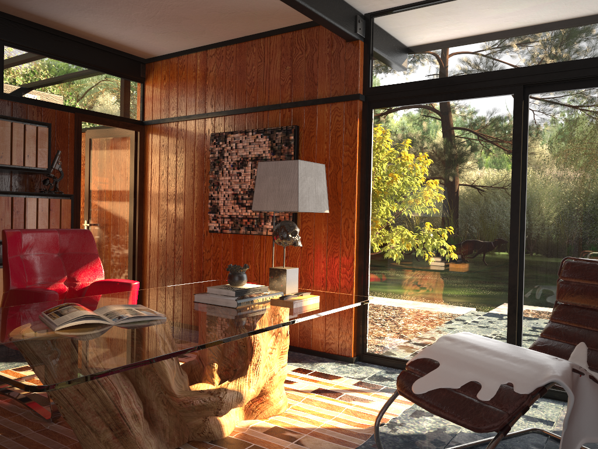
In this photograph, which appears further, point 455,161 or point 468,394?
point 455,161

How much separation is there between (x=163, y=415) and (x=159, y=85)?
357 cm

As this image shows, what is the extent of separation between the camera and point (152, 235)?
5.05 meters

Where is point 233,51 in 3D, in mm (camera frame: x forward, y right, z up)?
(4463, -561, 1487)

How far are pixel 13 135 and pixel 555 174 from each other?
3705 mm

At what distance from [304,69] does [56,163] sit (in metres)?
2.12

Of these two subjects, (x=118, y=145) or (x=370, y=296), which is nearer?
(x=370, y=296)

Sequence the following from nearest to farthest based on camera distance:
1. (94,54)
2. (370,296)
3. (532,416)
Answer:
(532,416) < (370,296) < (94,54)

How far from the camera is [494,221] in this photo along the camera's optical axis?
3.33 metres

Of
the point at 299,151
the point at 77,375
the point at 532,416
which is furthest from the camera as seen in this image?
the point at 299,151

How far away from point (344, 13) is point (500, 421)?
2840 mm

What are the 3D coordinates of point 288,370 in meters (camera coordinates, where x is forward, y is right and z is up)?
(3.58, -0.07, -1.01)

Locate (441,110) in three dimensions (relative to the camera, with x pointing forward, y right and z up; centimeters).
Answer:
(352, 97, 78)

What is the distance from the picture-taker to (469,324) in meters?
3.42

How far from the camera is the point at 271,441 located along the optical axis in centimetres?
244

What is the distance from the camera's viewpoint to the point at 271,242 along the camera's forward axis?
4234 millimetres

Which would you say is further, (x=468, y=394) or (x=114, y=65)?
(x=114, y=65)

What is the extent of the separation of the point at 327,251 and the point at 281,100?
1.27 meters

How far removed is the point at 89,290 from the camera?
3.24 meters

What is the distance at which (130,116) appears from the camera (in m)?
5.01

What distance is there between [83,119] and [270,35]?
1803 millimetres

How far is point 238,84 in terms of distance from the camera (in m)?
4.43

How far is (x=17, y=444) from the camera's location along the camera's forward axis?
2.35 meters
